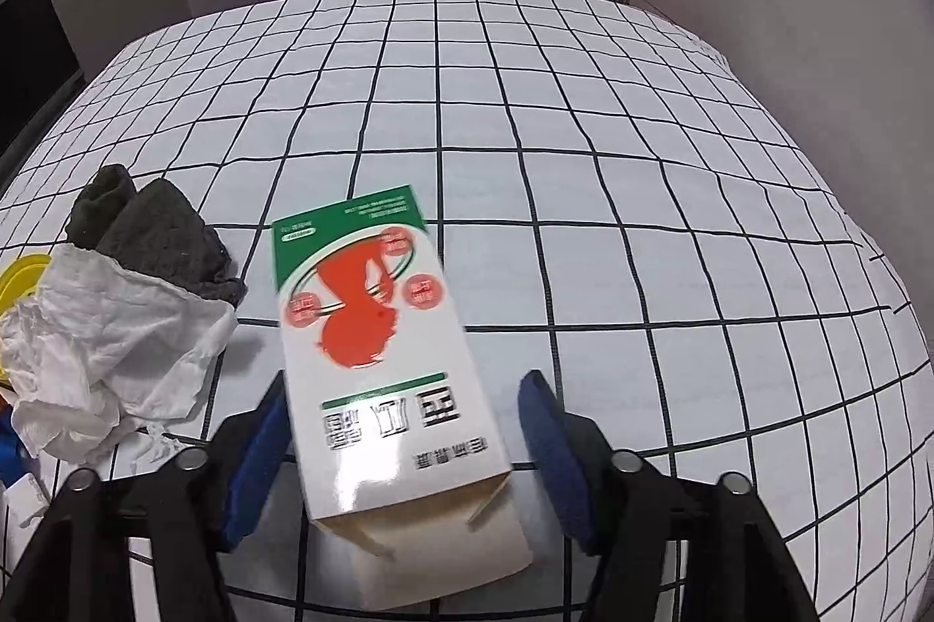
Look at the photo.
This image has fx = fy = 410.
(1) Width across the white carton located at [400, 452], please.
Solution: About 4.8cm, judging by the image.
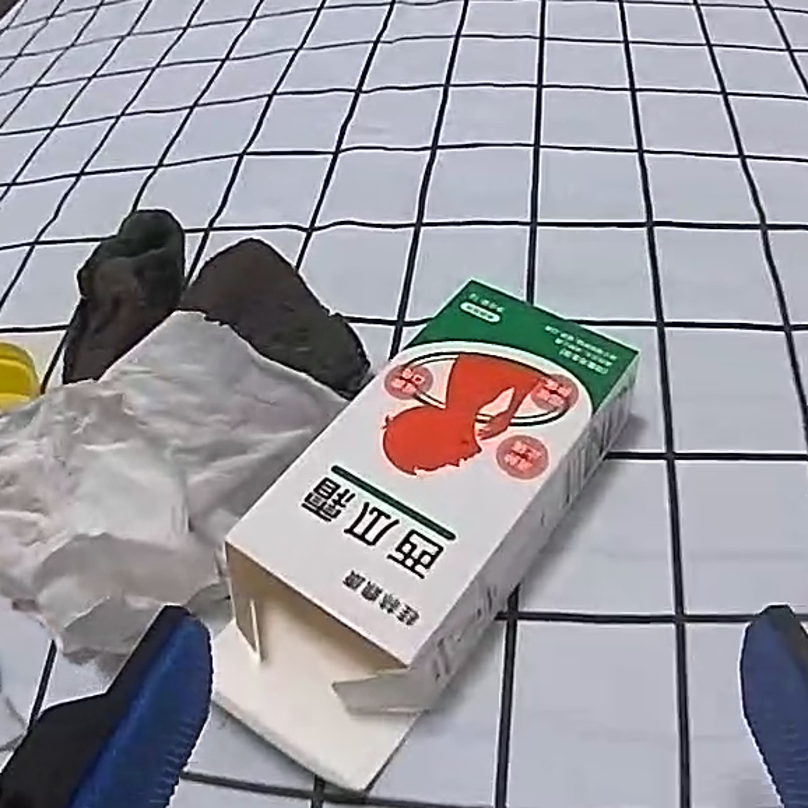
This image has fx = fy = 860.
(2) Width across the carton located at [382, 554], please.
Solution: About 5.6cm, judging by the image.
